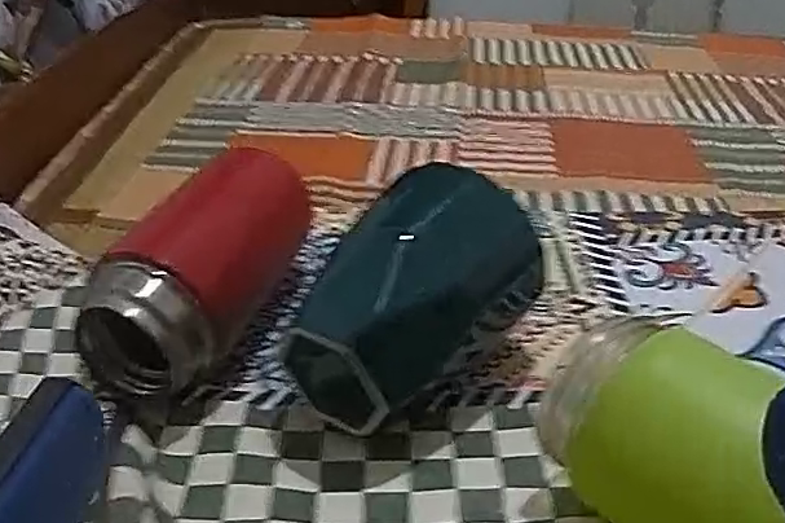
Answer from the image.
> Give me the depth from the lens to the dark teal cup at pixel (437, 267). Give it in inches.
10.2 in
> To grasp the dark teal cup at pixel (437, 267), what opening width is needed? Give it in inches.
2.4 in
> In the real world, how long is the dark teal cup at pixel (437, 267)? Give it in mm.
101 mm
